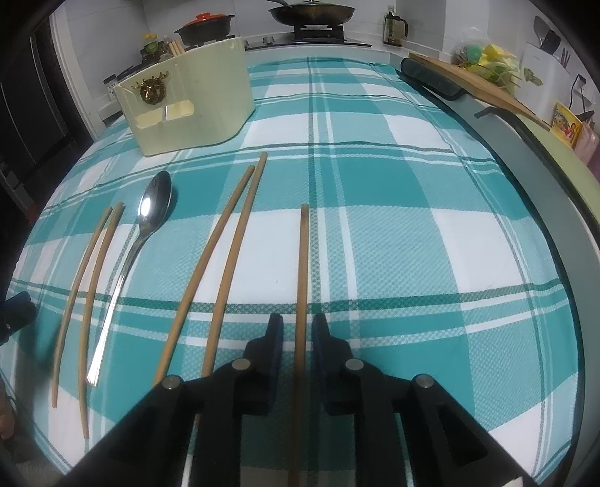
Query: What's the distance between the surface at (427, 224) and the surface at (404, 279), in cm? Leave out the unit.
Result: 5.5
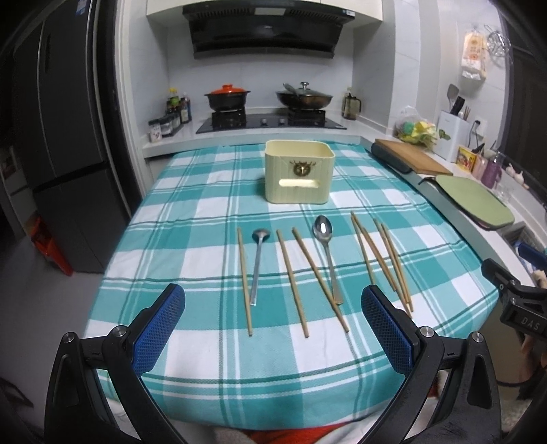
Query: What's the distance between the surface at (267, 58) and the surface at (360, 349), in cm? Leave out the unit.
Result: 151.3
